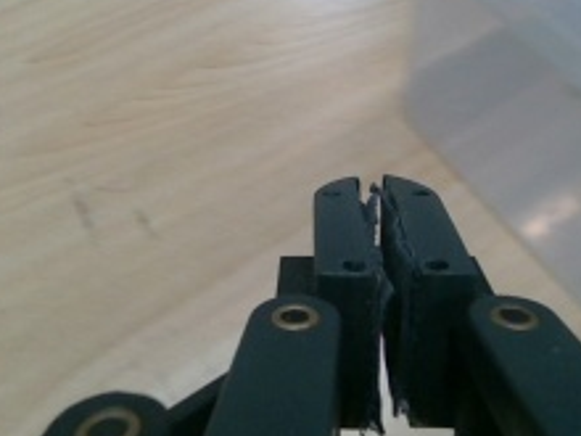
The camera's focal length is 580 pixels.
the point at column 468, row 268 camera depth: 7.9 cm
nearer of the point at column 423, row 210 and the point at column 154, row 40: the point at column 423, row 210
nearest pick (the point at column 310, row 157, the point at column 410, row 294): the point at column 410, row 294
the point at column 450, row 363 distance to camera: 8.0 cm
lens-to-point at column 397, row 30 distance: 29.4 cm
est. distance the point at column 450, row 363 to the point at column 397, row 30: 24.8 cm
